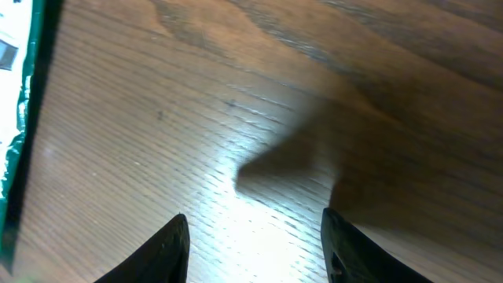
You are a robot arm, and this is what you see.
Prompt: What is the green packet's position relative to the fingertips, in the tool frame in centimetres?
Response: 12.4 cm to the left, 4.9 cm up and 6.4 cm forward

